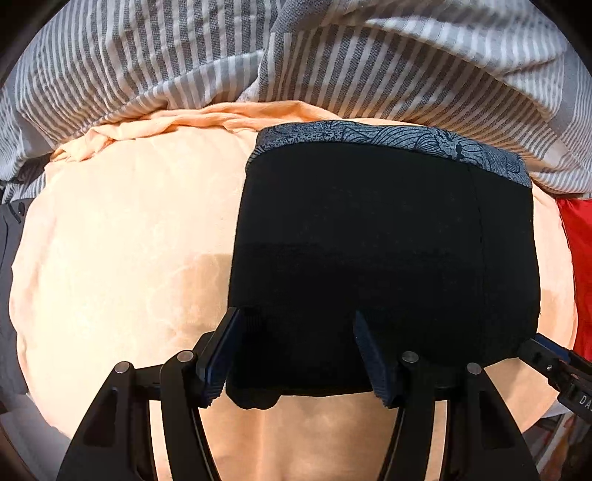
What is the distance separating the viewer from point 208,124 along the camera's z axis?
0.794 ft

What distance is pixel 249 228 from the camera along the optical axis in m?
0.127

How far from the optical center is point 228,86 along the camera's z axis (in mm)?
204

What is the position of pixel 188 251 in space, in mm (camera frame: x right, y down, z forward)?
(-113, -1, 217)

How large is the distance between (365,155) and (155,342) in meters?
0.247

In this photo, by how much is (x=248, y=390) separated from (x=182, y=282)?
14.5 centimetres

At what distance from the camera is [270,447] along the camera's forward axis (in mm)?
169

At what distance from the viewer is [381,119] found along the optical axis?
0.248 metres

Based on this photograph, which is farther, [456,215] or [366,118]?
[366,118]

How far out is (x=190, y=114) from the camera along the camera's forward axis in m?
0.226

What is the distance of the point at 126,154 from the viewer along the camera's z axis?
0.218m

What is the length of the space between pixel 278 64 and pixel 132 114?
0.209 metres

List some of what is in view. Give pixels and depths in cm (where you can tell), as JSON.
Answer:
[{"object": "peach bedsheet", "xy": [122, 252], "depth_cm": 20.0}, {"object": "folded black pants", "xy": [385, 259], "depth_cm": 11.7}, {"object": "grey striped blanket", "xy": [222, 56]}]

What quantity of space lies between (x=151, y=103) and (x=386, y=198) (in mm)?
297

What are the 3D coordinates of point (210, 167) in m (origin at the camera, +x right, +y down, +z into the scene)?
(-0.100, -0.098, 0.237)

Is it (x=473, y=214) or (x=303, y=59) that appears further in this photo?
(x=303, y=59)

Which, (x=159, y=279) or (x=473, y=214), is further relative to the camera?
(x=159, y=279)

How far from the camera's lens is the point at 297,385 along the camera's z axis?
0.341ft
